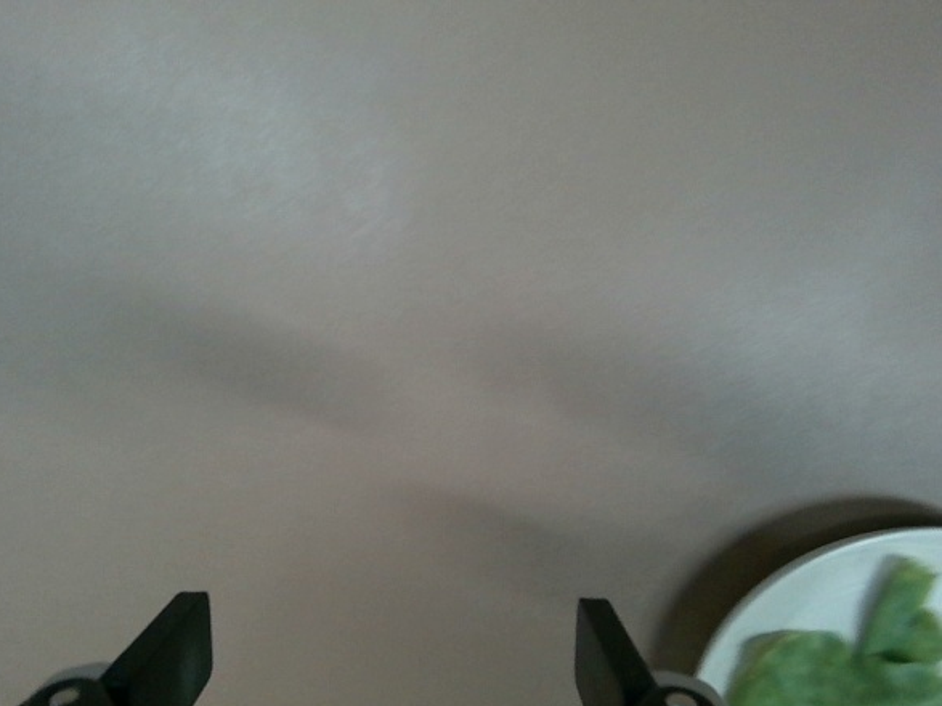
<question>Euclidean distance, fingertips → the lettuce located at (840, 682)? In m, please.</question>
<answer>Roughly 0.253 m.</answer>
